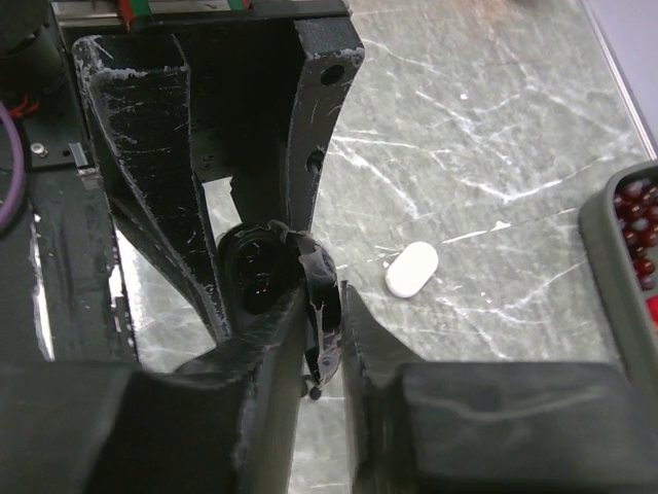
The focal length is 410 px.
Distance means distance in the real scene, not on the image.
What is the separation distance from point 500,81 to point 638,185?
223 millimetres

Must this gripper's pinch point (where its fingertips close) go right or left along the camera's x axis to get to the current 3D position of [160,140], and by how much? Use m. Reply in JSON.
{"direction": "left", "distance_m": 0.040}

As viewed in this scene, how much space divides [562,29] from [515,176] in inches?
11.20

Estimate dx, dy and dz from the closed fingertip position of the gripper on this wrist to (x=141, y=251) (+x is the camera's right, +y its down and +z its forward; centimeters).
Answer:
(-7.7, -1.6, 2.1)

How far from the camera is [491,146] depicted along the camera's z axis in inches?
20.46

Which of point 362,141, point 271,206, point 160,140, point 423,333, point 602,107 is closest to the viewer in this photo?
point 160,140

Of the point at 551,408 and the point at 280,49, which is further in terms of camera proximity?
the point at 280,49

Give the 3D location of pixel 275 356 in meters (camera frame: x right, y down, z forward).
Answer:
(-0.013, 0.023, 0.084)

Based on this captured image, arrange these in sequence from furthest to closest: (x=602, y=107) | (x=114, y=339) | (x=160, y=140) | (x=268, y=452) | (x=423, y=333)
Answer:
(x=602, y=107) → (x=423, y=333) → (x=114, y=339) → (x=160, y=140) → (x=268, y=452)

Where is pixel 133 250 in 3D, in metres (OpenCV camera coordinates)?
(-0.191, 0.005, 0.378)

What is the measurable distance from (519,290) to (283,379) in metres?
0.450

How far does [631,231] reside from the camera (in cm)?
48.7

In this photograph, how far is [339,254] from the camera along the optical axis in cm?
43.0

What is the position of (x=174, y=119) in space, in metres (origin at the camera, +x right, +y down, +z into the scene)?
(-0.041, -0.032, 0.102)

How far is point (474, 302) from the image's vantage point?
1.501 feet

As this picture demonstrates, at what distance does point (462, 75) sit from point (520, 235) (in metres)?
0.225

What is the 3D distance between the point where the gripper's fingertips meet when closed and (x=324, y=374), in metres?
0.033

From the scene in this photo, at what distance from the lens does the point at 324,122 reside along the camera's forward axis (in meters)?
0.133

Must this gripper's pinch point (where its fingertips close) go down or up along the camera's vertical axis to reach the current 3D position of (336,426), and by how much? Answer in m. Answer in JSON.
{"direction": "down", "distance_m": 0.155}

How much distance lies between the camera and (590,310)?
49.6 centimetres

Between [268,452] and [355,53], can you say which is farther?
[355,53]

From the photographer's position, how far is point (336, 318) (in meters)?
0.146

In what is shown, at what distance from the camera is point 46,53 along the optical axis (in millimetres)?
352

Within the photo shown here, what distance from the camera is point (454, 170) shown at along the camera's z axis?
0.496 metres

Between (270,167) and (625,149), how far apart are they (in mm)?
634

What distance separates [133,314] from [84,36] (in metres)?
0.319

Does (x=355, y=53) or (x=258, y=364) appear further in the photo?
(x=355, y=53)
